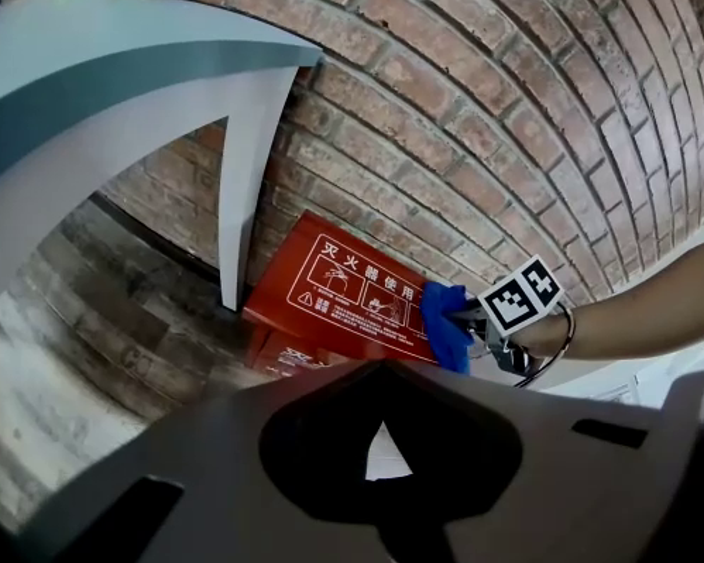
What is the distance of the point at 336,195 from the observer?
14.27 inches

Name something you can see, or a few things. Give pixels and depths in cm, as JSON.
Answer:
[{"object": "grey pillar", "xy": [247, 181], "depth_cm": 29.0}, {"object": "box", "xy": [344, 292], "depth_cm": 31.2}]

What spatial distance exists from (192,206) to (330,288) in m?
0.45

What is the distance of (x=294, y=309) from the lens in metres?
0.27

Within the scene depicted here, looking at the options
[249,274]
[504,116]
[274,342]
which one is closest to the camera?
[504,116]

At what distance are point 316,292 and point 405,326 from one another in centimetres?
15.3

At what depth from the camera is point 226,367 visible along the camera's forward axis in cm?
64.3

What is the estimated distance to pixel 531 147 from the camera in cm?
21.0

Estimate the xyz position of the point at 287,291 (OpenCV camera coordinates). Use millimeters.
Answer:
(-84, 13, 276)

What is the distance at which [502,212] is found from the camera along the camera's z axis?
307mm

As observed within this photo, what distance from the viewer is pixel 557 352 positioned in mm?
189

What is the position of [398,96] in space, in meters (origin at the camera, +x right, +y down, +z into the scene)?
(0.054, -0.242, 0.215)

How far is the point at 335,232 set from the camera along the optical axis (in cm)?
34.8

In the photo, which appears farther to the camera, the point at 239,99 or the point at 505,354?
the point at 505,354

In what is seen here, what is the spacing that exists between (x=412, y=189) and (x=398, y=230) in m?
0.09

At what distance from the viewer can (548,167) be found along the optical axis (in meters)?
0.22

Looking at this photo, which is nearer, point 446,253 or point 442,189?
point 442,189

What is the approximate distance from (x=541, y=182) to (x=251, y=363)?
0.78 m
